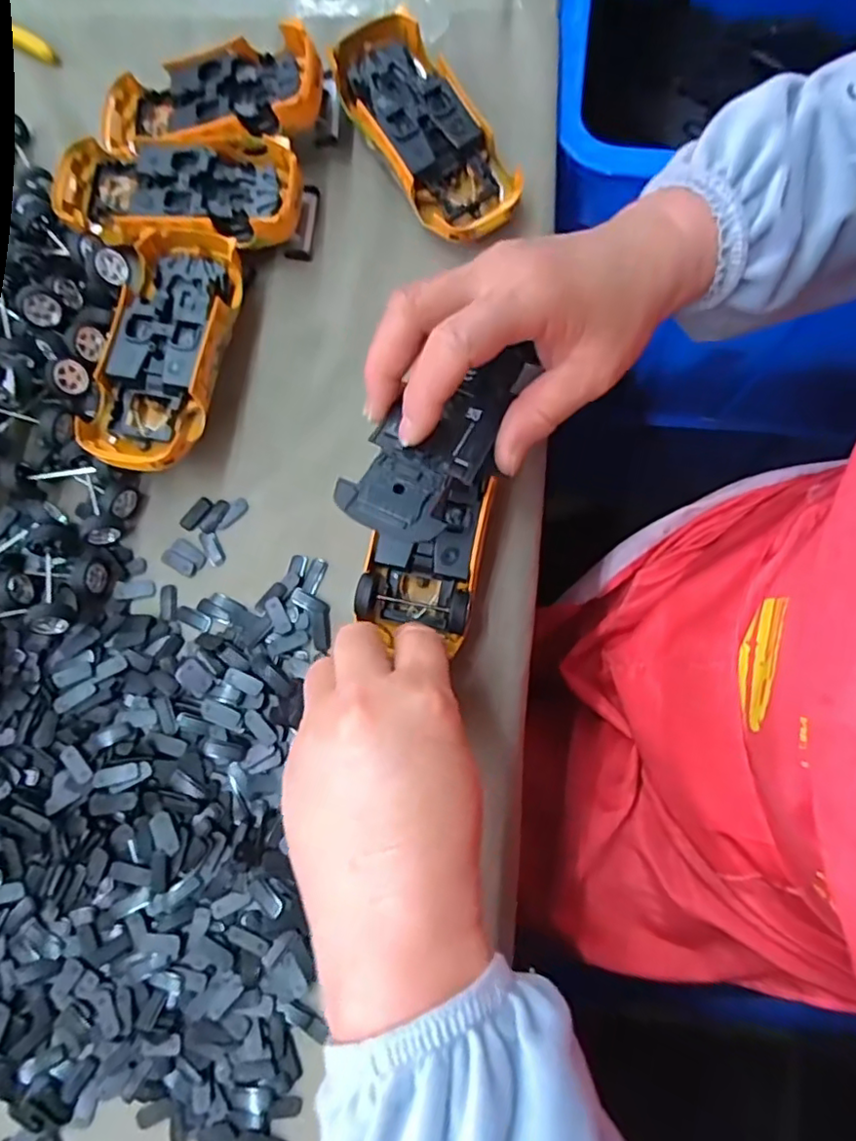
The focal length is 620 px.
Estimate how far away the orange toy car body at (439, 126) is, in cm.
33.8
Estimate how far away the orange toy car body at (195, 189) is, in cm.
33.9
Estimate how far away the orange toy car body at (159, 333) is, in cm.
31.9
